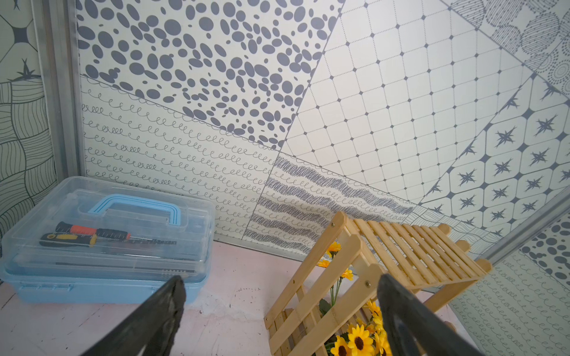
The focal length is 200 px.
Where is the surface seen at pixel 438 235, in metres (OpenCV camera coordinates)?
(0.308, 0.113, 0.389)

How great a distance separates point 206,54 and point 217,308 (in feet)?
1.456

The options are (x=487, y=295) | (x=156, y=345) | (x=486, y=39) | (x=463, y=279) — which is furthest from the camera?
(x=487, y=295)

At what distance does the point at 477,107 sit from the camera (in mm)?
428

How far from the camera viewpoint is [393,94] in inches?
15.79

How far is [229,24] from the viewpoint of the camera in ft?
1.077

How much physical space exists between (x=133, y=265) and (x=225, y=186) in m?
0.219

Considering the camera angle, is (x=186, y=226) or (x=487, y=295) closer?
(x=186, y=226)

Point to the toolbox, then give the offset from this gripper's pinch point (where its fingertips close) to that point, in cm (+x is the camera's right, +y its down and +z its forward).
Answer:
(101, 247), offset (-28.0, 5.7, 21.5)

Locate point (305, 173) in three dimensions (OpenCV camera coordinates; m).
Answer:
(0.057, 0.001, 0.476)

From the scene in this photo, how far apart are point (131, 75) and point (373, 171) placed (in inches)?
20.83

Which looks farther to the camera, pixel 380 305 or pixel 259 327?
pixel 259 327

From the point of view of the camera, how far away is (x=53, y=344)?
0.900 feet

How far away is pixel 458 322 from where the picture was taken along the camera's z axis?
0.646 meters

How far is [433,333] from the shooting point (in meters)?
0.063

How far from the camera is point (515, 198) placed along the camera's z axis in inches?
22.29

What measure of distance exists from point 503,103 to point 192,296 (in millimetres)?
729

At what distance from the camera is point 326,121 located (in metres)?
0.418
